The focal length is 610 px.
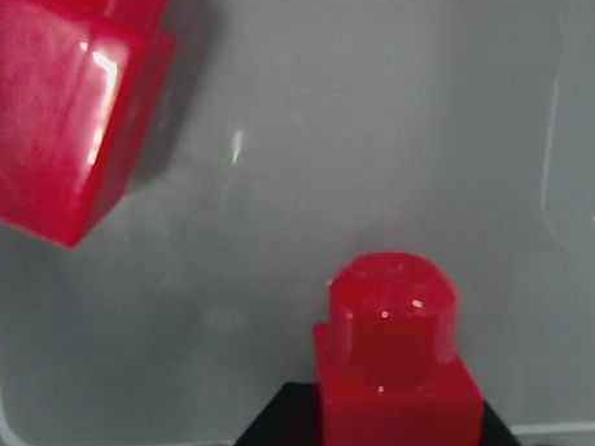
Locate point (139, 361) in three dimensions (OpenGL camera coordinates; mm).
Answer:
(-42, -37, -166)

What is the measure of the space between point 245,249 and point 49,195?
0.053 meters

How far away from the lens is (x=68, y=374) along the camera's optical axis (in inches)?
6.62

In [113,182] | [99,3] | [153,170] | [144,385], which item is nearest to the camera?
[99,3]

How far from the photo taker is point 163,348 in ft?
0.540

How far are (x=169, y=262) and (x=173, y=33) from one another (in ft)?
0.187

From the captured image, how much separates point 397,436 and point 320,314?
0.133 ft

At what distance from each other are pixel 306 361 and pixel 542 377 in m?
0.066

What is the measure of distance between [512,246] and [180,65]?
0.093 metres

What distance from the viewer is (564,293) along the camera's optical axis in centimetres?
15.9

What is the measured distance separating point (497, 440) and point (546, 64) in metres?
0.084

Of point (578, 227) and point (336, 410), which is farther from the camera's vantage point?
point (578, 227)

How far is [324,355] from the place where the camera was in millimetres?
146

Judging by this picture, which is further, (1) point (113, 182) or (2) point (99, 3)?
(1) point (113, 182)

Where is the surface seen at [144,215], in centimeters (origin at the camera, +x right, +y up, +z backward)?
(-3.8, 0.2, -15.2)

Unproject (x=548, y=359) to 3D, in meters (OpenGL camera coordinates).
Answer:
(0.070, -0.038, -0.167)

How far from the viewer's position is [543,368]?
168mm

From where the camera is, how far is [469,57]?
0.135 meters

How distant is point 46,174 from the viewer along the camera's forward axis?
0.367 feet

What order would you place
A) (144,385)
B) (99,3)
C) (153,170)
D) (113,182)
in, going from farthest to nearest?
(144,385) → (153,170) → (113,182) → (99,3)

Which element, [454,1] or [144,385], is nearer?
[454,1]

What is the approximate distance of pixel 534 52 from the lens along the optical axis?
13.5 centimetres

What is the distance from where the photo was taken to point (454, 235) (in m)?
0.152
